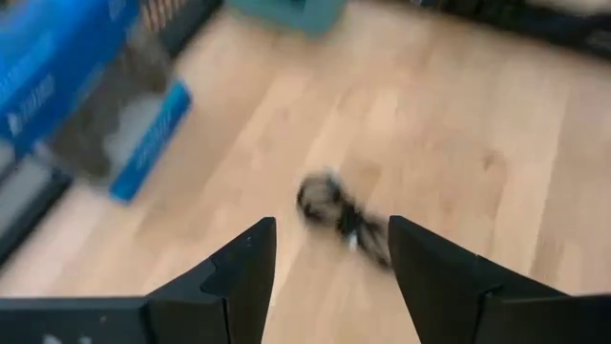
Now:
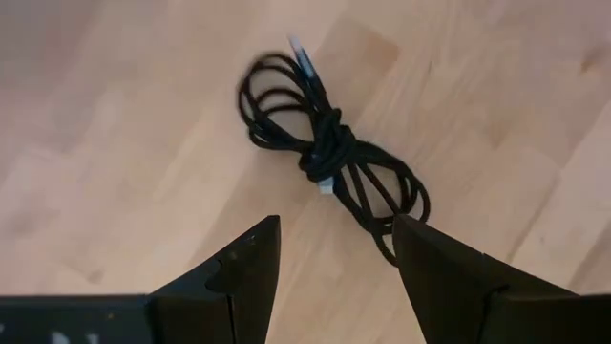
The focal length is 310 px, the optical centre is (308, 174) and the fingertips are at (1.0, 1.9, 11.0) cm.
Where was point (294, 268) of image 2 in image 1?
[339, 306]
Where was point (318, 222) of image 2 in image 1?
[350, 274]
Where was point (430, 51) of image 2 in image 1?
[399, 165]
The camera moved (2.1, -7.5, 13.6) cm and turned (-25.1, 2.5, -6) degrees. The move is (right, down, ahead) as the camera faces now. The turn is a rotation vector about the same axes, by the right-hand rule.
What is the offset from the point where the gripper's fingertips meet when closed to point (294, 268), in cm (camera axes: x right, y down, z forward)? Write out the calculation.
Same point in image 1: (339, 306)
Lens distortion: small
Corrected for the turn = (339, 306) rotated by (25.1, -2.5, 6) degrees = (317, 165)
Disparity in y = 165 − 268 = -103 px
Pixels from centre = 165 − 174 = -9 px
Depth = (focal length × move down − pixels from centre × move ahead) / disparity = (310 × (-7.5) − (-9) × 13.6) / (-103) = (-2325 − (-122.4)) / (-103) = -2202.6 / (-103) = 21.4 cm
Right of the camera = (x − centre x) × depth / focal length = (294 − 308) × 21.4 / 310 = -1.0 cm
Down from the camera = (y − centre y) × depth / focal length = (268 − 174) × 21.4 / 310 = 6.5 cm
From the fingertips = (right, down, depth) − fingertips = (-1.0, 6.5, 21.4) − (1.0, 1.9, 11.0) = (-2.0, 4.6, 10.4) cm
Between the fingers? no
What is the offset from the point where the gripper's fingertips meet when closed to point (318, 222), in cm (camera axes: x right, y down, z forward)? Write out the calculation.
Same point in image 1: (350, 274)
Lens distortion: small
Corrected for the turn = (350, 274) rotated by (25.1, -2.5, 6) degrees = (331, 138)
Disparity in y = 138 − 222 = -84 px
Pixels from centre = 138 − 174 = -36 px
Depth = (focal length × move down − pixels from centre × move ahead) / disparity = (310 × (-7.5) − (-36) × 13.6) / (-84) = (-2325 − (-489.6)) / (-84) = -1835.4 / (-84) = 21.9 cm
Right of the camera = (x − centre x) × depth / focal length = (318 − 308) × 21.9 / 310 = 0.7 cm
Down from the camera = (y − centre y) × depth / focal length = (222 − 174) × 21.9 / 310 = 3.4 cm
From the fingertips = (right, down, depth) − fingertips = (0.7, 3.4, 21.9) − (1.0, 1.9, 11.0) = (-0.3, 1.5, 10.9) cm
Between the fingers? no
